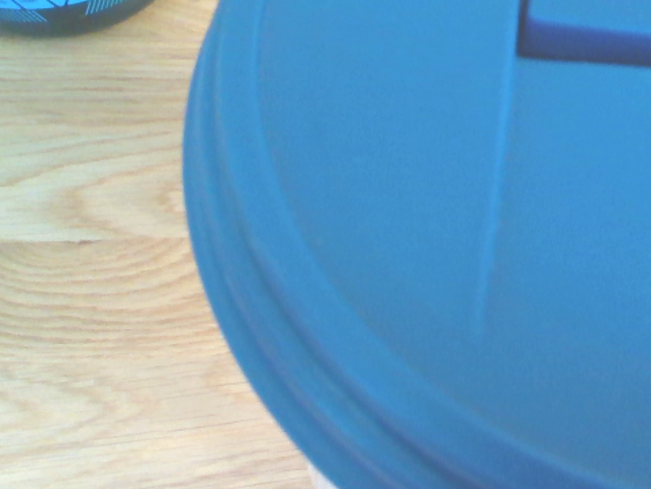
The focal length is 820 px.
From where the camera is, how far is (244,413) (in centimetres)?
29.7

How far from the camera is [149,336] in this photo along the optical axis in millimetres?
311

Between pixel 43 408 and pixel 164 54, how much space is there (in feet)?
0.528

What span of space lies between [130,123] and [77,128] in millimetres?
22

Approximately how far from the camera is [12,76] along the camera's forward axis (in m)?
0.365

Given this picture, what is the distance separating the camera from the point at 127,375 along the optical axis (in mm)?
304

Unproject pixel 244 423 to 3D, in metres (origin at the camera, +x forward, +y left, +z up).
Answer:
(0.295, 0.029, -0.064)

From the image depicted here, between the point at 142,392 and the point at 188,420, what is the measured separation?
20 mm

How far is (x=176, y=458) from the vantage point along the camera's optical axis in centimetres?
29.1

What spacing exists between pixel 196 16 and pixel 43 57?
0.069 metres

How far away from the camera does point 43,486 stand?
0.943ft

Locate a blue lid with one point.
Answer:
[514, 248]

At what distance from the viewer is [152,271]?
32.3 cm

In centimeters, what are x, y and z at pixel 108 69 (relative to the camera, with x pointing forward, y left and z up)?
(36.6, 9.4, 7.6)

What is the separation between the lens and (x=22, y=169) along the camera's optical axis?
13.55 inches
